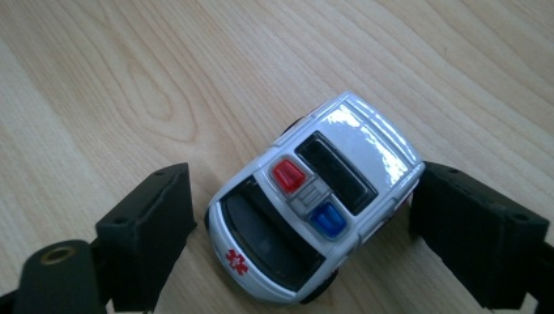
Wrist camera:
the toy car at column 314, row 199 camera distance: 0.062m
Distance (the point at column 469, row 178, the point at column 356, row 123): 0.035m
